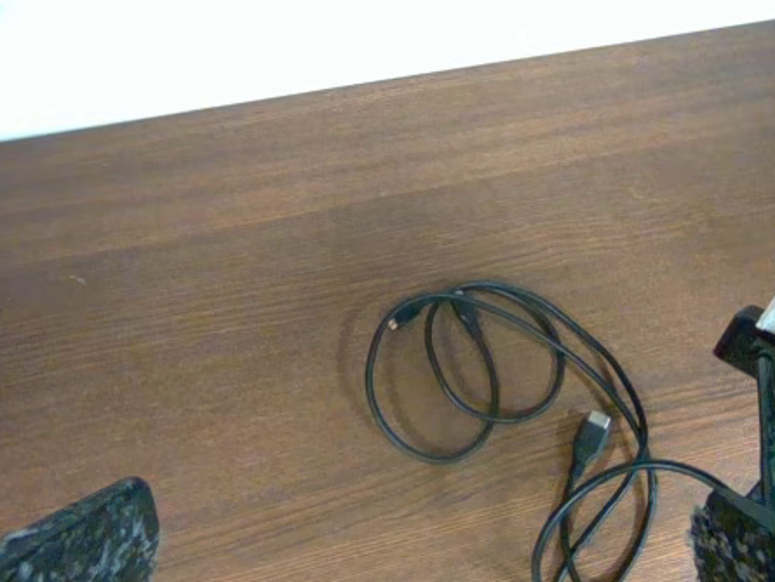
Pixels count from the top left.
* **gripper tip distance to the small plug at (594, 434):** 350 millimeters
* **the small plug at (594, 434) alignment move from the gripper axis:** right: 116 millimeters, then down: 193 millimeters
